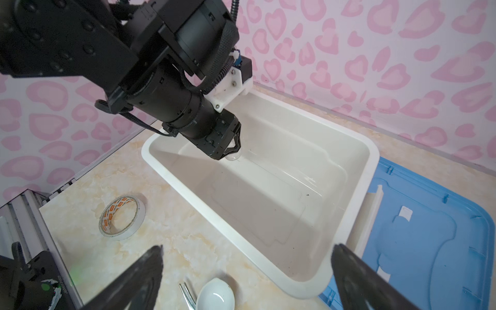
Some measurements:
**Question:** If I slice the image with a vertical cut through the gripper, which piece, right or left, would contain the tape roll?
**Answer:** Left

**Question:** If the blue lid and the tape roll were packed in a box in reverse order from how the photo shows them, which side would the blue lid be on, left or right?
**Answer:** Left

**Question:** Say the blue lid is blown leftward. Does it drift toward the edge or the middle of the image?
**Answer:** The middle

